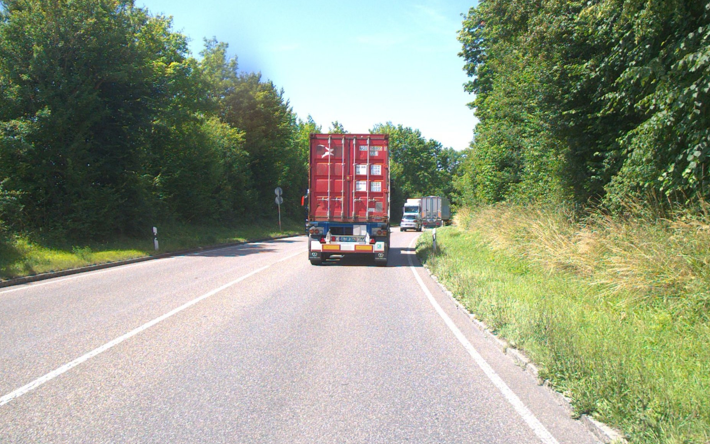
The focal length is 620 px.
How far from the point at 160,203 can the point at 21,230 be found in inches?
498

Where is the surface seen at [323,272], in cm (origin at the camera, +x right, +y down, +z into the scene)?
(-77, 117, 1517)

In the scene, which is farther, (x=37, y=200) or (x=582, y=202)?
(x=37, y=200)

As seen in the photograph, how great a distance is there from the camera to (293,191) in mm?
61056

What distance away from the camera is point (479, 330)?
7989mm

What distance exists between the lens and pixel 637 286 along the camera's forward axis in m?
9.89

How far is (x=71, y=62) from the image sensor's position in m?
23.6

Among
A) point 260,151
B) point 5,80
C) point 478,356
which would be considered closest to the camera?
point 478,356

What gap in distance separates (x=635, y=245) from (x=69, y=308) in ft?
29.4

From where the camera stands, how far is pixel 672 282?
931 centimetres

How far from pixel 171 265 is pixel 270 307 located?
7.97 metres

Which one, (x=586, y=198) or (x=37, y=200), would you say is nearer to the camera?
(x=586, y=198)

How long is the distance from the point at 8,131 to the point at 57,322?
14363 millimetres

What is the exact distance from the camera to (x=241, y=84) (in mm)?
47148

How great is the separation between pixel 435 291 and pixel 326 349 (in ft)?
17.0

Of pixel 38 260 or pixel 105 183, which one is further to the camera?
pixel 105 183

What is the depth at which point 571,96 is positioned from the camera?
14955mm

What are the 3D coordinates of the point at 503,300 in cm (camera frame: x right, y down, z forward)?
(217, 109, 912)

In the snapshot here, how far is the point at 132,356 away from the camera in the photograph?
6302 millimetres

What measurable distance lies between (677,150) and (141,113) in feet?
74.9

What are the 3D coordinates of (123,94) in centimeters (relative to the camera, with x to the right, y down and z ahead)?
(-1027, -540, 2755)

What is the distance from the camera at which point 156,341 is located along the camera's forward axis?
7.08 meters

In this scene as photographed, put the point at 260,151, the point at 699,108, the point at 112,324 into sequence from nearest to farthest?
the point at 112,324, the point at 699,108, the point at 260,151
